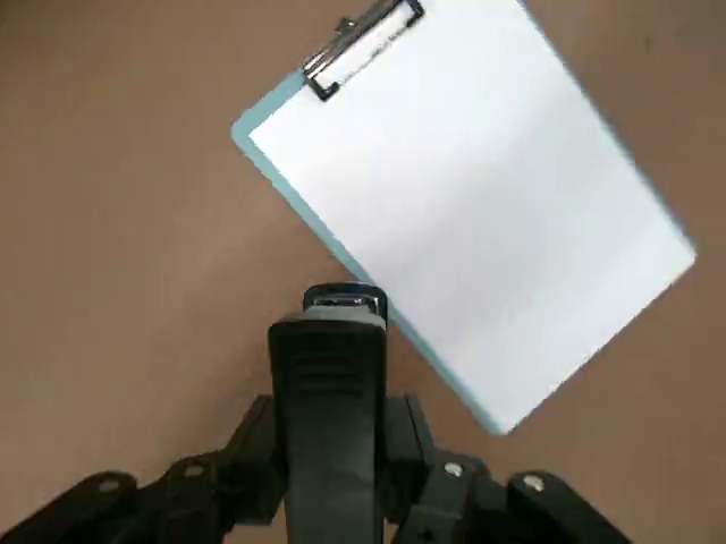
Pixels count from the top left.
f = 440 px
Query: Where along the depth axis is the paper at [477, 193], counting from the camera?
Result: 32 centimeters
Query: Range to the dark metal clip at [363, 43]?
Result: 30 centimeters
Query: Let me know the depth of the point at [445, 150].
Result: 32 centimeters
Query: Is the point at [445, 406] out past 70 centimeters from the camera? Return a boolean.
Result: false
